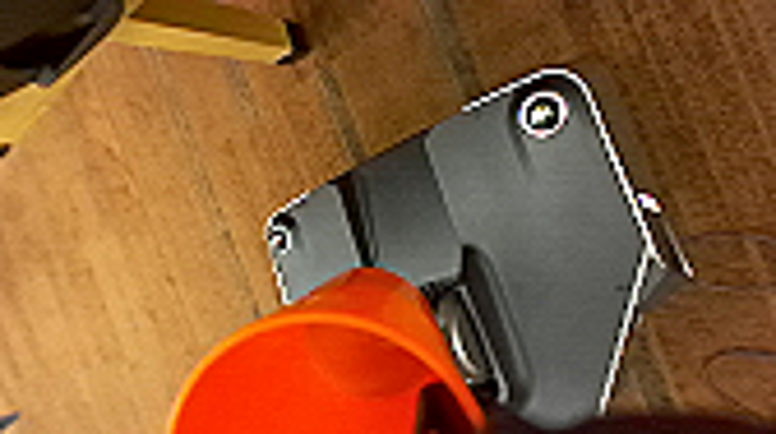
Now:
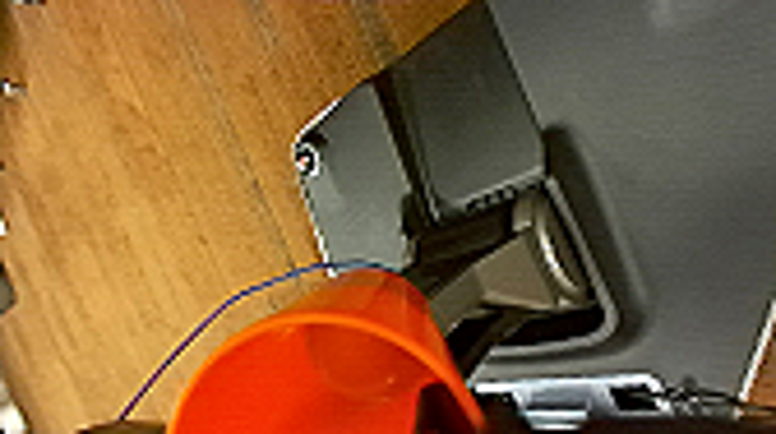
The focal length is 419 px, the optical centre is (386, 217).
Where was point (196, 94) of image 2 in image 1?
[175, 148]
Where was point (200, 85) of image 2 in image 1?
[181, 140]
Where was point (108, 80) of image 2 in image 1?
[86, 121]
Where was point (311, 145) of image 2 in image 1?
[284, 227]
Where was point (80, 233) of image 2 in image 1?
[39, 261]
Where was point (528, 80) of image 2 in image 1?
[452, 208]
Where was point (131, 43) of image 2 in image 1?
[114, 94]
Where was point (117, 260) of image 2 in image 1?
[77, 292]
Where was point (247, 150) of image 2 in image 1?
[220, 202]
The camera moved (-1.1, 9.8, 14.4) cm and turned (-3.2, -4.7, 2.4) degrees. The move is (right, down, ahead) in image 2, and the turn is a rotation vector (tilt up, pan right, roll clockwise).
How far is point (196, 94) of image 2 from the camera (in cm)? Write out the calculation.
In image 1: (175, 148)
Lens distortion: small
With the camera's turn undone = (175, 148) rotated by (3.2, 4.7, -2.4) degrees = (212, 135)
Disparity in y = 135 - 94 = 41 px
Pixels from centre = 135 - 217 = -82 px
Depth = (focal length * move down - pixels from centre * move ahead) / disparity = (419 * 9.8 - (-82) * 14.4) / 41 = (4106.2 - (-1180.8)) / 41 = 5287 / 41 = 129.0 cm
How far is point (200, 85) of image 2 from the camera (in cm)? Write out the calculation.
In image 1: (181, 140)
Lens distortion: small
With the camera's turn undone = (181, 140) rotated by (3.2, 4.7, -2.4) degrees = (217, 127)
Disparity in y = 127 - 85 = 42 px
Pixels from centre = 127 - 217 = -90 px
Depth = (focal length * move down - pixels from centre * move ahead) / disparity = (419 * 9.8 - (-90) * 14.4) / 42 = (4106.2 - (-1296)) / 42 = 5402.2 / 42 = 128.6 cm
